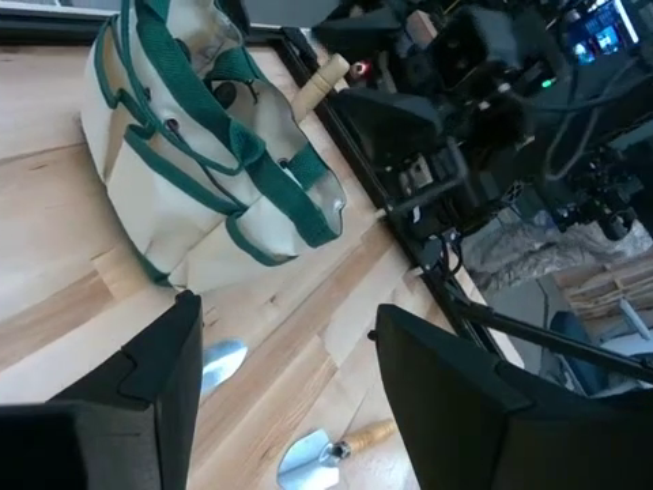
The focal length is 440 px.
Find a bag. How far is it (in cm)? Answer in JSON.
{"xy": [225, 188], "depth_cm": 28.1}
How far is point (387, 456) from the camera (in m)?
0.46
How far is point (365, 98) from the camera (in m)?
0.30
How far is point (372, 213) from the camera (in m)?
0.67
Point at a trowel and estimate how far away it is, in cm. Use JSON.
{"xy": [312, 458], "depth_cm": 38.5}
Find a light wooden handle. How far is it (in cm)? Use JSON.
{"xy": [333, 70], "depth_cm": 29.8}
